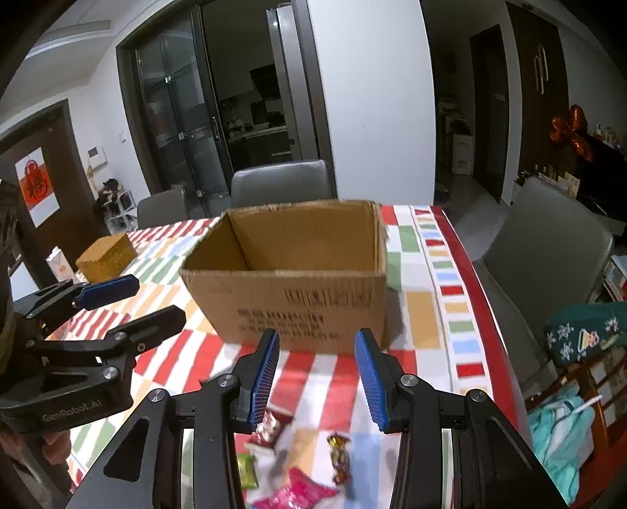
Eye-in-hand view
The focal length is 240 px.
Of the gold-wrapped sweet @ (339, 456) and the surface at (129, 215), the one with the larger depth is the surface at (129, 215).
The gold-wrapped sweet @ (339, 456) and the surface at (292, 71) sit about 1.67 m from each other.
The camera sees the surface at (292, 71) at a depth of 1.10 m.
